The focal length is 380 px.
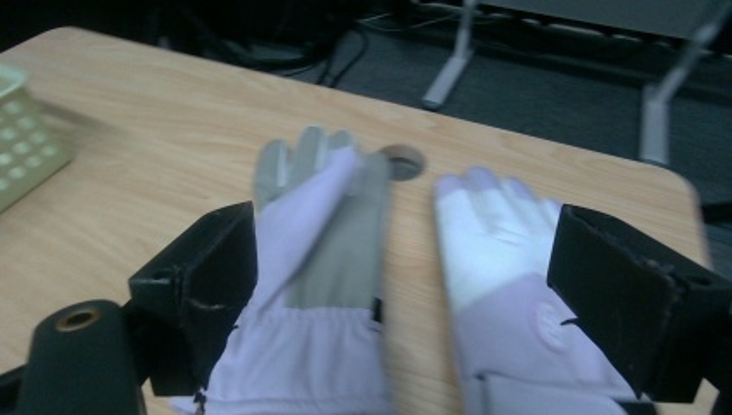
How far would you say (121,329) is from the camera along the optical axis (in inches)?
2.24

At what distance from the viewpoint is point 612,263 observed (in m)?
0.07

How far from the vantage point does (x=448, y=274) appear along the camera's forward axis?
25.0cm

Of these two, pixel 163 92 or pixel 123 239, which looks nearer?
pixel 123 239

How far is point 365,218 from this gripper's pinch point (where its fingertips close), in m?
0.17

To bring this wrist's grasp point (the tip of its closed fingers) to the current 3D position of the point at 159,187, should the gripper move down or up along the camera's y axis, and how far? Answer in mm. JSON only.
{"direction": "up", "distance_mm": 24}

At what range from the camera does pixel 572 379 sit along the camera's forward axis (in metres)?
0.20

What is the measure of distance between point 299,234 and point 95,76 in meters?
0.39

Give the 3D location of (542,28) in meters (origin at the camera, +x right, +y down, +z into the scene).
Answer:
(0.848, -0.852, 1.780)

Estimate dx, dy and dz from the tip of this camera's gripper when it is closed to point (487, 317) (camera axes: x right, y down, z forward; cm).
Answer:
(6.3, 5.8, 10.6)

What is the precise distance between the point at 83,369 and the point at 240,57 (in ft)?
5.57

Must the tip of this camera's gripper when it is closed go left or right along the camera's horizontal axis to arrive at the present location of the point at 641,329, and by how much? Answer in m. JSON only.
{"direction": "right", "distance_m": 0.040}

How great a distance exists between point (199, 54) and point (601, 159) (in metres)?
1.51

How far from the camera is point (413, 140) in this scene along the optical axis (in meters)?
0.37

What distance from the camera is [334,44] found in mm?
1677

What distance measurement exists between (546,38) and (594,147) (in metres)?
0.74

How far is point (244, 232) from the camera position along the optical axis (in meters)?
0.09

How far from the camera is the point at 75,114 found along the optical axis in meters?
0.40

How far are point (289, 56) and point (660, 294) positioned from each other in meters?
1.74

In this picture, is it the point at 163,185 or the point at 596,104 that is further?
the point at 596,104

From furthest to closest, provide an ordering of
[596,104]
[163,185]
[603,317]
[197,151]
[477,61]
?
[477,61]
[596,104]
[197,151]
[163,185]
[603,317]

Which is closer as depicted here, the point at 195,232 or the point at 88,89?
the point at 195,232

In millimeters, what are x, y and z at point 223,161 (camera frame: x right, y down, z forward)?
(-134, -43, 355)

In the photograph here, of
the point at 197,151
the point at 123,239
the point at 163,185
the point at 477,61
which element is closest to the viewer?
the point at 123,239

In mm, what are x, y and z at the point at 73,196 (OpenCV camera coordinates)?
(-257, -9, 327)

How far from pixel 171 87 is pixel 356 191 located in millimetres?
286

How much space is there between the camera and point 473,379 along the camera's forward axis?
0.20 metres
